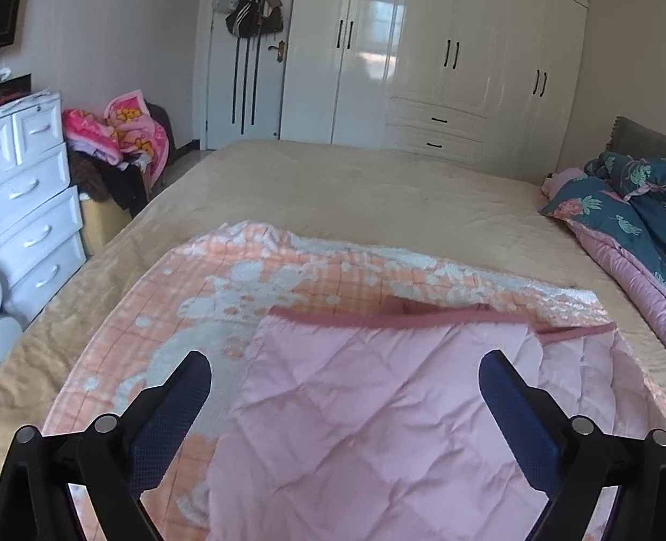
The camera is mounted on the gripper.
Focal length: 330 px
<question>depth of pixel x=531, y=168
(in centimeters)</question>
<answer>239.6</answer>
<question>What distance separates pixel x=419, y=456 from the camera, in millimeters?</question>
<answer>237</answer>
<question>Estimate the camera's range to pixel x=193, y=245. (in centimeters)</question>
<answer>60.6</answer>
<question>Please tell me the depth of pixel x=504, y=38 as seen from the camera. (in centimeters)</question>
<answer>183.1</answer>
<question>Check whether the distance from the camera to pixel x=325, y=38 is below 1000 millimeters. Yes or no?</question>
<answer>no</answer>
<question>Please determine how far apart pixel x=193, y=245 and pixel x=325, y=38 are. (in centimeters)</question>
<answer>214.1</answer>
